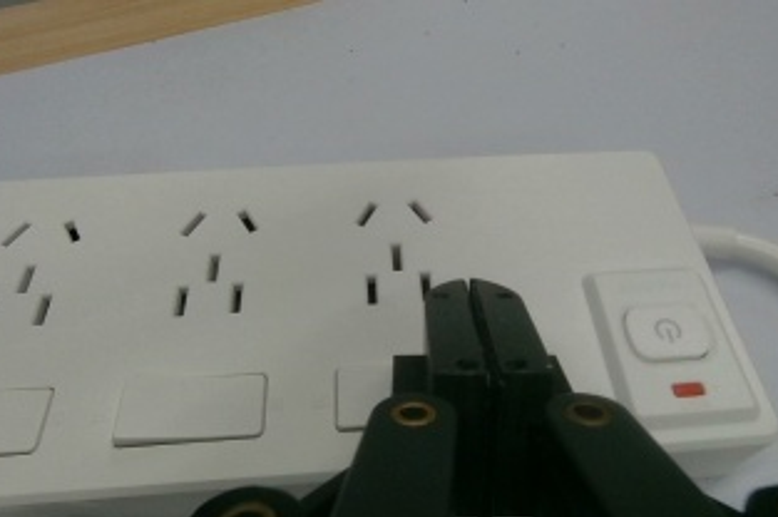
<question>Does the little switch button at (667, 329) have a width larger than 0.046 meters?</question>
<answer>No</answer>
